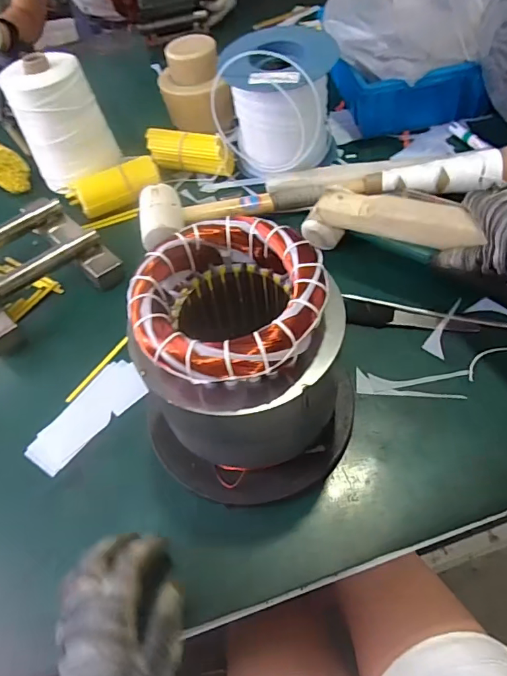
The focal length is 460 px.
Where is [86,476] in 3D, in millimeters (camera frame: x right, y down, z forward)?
(-158, 130, 434)

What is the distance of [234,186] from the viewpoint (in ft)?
2.168

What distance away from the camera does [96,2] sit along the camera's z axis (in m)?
1.041

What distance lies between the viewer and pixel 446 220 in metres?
0.442

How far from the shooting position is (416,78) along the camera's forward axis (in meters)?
0.603

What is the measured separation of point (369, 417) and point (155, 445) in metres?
0.204

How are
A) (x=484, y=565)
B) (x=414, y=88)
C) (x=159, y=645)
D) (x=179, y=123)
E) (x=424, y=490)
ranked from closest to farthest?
(x=159, y=645)
(x=424, y=490)
(x=414, y=88)
(x=179, y=123)
(x=484, y=565)

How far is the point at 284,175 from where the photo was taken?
0.622 metres

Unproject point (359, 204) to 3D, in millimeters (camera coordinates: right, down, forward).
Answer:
(110, -139, 478)

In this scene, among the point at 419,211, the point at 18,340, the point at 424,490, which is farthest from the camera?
the point at 18,340

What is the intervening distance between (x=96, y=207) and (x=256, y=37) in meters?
0.306

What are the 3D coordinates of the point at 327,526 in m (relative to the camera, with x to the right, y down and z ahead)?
(0.063, 0.160, 0.392)

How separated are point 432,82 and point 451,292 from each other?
29.6 centimetres

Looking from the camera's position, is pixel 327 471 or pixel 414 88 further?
pixel 414 88

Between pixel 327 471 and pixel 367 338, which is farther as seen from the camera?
pixel 367 338

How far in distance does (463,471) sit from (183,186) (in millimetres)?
511

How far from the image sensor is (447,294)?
0.523 metres

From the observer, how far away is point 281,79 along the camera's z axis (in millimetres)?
547

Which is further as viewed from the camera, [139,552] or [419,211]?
[419,211]

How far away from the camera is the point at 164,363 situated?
287mm

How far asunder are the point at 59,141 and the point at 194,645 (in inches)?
37.36

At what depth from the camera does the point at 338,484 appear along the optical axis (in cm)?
40.8

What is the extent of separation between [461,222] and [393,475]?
0.796 feet
